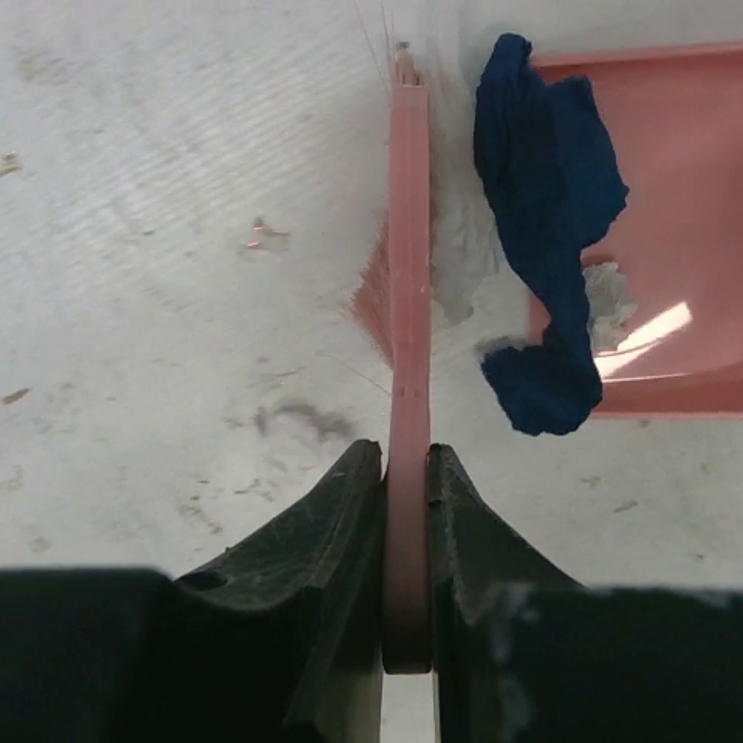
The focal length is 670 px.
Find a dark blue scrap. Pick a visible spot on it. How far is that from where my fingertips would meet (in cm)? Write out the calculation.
Where the fingertips would meet: pixel (406, 456), depth ≈ 14.9 cm
Dark blue scrap: pixel (545, 154), depth ≈ 24.5 cm
Forward = object depth − fingertip depth = 24.5 − 14.9 = 9.6 cm
Right of the fingertips ≈ 4.8 cm
Down from the fingertips ≈ -10.0 cm
Distance = √(forward² + right² + down²) = √(9.6² + 4.8² + (-10.0)²) = 14.7 cm
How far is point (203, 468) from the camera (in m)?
0.297
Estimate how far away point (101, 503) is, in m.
0.298
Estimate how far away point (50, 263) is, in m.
0.259
